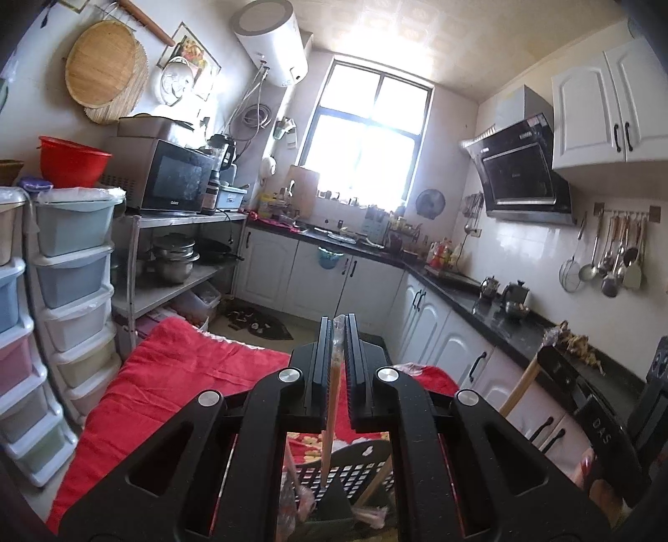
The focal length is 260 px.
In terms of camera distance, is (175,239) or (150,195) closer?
(150,195)

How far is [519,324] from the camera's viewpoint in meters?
0.884

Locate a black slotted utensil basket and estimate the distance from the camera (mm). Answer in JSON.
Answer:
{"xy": [359, 471], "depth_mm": 236}

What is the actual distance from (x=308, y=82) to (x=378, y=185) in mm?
1325

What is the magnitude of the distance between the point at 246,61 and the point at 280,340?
7.101ft

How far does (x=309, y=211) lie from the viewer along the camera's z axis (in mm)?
2343

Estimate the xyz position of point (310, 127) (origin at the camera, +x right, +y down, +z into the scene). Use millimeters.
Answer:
(-226, -1392, 2317)

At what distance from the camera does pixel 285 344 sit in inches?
67.60

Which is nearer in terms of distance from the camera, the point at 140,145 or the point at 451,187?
the point at 140,145

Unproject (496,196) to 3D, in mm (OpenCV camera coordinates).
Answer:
(1177, -499, 1548)

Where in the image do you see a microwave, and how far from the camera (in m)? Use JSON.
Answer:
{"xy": [175, 179], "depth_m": 0.836}

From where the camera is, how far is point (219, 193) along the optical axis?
139.9 cm

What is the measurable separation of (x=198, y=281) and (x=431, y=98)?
110.26 inches

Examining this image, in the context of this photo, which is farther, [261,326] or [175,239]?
[261,326]

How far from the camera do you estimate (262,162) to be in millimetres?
2026

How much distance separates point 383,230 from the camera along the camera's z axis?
2.384 meters

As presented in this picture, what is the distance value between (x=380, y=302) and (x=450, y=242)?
953 mm

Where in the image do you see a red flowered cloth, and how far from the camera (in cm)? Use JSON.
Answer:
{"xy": [175, 384], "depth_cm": 37.7}

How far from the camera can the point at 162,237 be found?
1.140 metres

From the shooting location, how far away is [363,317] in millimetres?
2014
